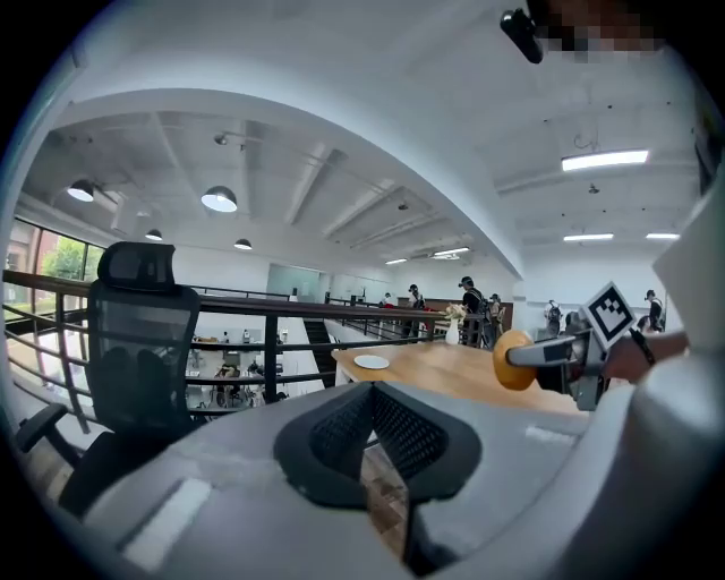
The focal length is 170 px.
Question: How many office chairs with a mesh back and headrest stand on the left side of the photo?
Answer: There is one office chair with a mesh back and headrest.

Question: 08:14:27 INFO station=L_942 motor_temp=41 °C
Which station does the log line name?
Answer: Station L_942

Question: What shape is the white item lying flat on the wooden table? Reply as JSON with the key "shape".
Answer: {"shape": "round"}

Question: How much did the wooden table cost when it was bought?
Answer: I can't tell from the photo what the wooden table cost.

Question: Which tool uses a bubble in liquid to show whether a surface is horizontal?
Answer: A spirit level

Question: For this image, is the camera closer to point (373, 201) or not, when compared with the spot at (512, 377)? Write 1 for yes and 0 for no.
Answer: 0

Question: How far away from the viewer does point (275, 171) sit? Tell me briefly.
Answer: Measured from the camera, point (275, 171) is 3.14 metres away.

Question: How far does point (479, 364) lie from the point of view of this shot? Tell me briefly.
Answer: The depth at point (479, 364) is 0.78 metres.

